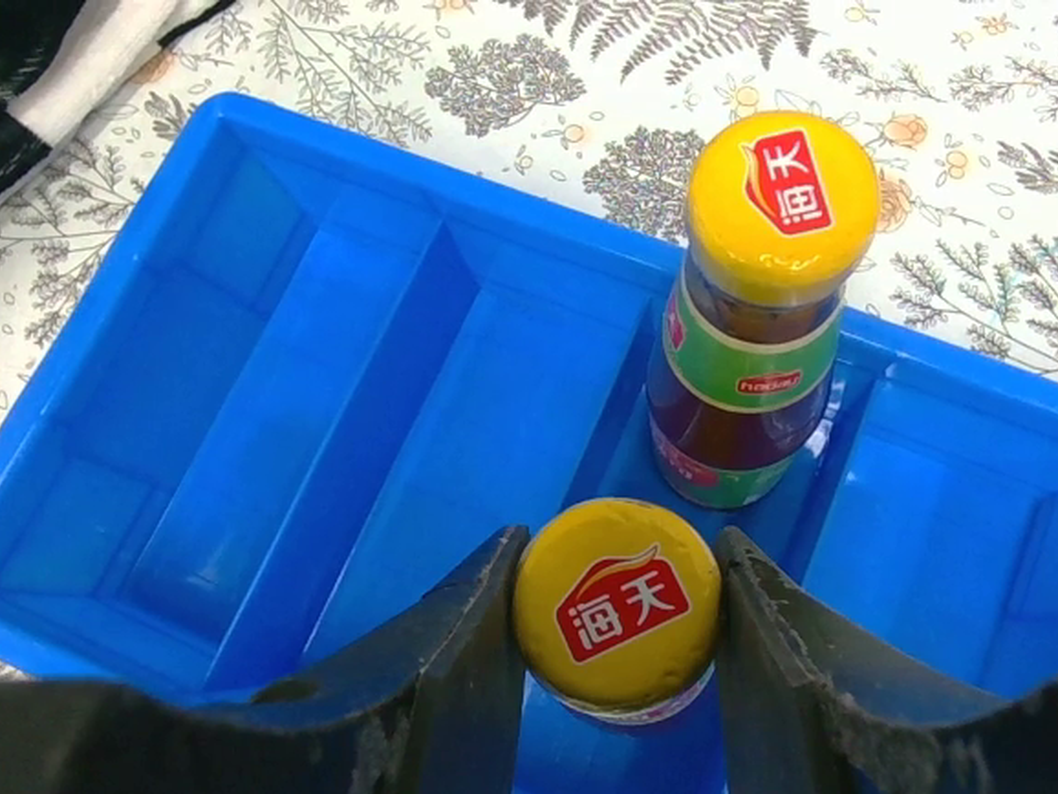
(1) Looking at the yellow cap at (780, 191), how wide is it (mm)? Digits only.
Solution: 32
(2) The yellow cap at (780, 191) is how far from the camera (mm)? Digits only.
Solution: 132
